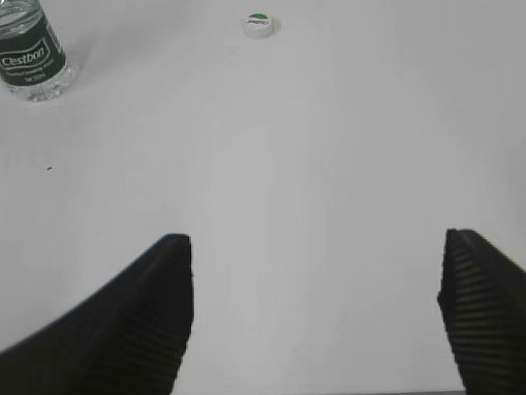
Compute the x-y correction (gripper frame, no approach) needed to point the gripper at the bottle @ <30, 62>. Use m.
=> 0.25 metres to the left; 0.03 metres down.
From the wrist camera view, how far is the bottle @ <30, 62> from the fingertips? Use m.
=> About 0.43 metres.
